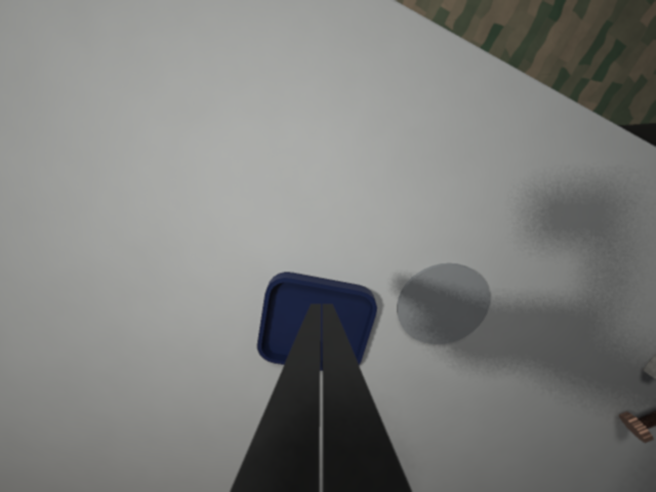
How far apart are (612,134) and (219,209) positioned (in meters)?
0.32

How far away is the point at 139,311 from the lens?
27.0 centimetres

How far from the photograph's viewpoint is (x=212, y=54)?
198 millimetres

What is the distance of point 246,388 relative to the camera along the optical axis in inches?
12.02

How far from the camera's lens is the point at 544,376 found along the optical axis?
0.30 m

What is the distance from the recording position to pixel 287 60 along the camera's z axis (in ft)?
0.66

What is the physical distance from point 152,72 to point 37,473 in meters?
0.50

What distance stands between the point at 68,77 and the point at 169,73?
0.07 meters

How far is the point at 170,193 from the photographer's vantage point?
231 mm

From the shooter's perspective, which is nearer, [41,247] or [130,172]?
[130,172]

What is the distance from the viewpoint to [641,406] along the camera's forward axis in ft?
1.05

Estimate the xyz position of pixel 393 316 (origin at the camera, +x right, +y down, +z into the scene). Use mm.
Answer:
(65, 70, 275)

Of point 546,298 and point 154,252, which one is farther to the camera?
point 546,298

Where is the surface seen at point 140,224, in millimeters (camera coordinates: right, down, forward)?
(-162, -18, 240)

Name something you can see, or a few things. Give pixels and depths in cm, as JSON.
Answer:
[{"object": "coaster", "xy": [443, 303], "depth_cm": 26.6}, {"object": "tray", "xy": [294, 304], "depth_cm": 26.6}, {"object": "bolt", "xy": [640, 424], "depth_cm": 30.3}]

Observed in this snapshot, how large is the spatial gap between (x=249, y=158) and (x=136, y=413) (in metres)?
0.32

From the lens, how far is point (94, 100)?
20.7 cm

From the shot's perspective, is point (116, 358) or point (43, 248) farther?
point (116, 358)
